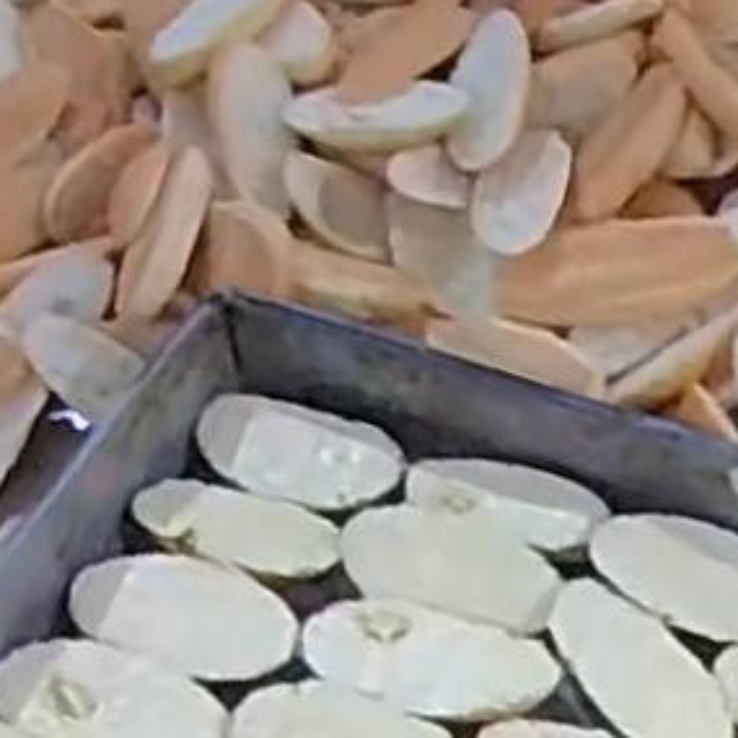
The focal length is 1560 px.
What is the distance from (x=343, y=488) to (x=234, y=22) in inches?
9.87

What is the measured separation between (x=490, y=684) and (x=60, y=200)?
1.061 feet

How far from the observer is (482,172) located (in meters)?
0.667

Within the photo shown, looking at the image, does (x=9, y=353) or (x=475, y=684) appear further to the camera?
(x=9, y=353)

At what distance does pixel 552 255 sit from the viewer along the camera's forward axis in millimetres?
629

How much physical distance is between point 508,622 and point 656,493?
0.230ft

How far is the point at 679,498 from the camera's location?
55.6cm

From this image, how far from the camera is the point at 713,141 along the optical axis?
669mm

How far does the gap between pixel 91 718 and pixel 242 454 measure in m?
0.126

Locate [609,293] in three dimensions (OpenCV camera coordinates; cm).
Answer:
(9.8, -3.0, 62.7)

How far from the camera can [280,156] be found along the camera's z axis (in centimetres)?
68.9

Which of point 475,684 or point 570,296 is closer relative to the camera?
point 475,684

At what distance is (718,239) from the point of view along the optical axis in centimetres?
63.1

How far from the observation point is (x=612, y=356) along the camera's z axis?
0.624 meters

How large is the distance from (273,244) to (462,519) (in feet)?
0.451

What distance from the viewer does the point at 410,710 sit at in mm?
540

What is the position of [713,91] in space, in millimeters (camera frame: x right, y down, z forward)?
(149, -120, 665)

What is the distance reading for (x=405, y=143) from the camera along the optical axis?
2.225 ft

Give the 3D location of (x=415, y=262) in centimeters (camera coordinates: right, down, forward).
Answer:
(2.1, -4.7, 68.5)

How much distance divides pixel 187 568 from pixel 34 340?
0.427ft
